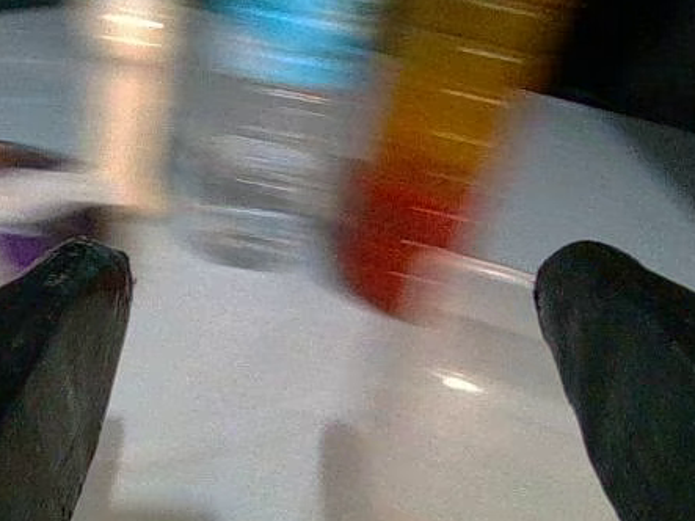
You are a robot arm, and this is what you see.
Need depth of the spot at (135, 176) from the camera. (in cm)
About 28.0 cm.
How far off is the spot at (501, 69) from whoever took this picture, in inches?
About 9.2 in.
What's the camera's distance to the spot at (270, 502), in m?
About 0.198 m.
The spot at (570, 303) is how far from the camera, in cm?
About 9.6 cm.
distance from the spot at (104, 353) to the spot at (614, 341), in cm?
About 6.7 cm.
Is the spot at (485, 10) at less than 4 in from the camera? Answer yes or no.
No.
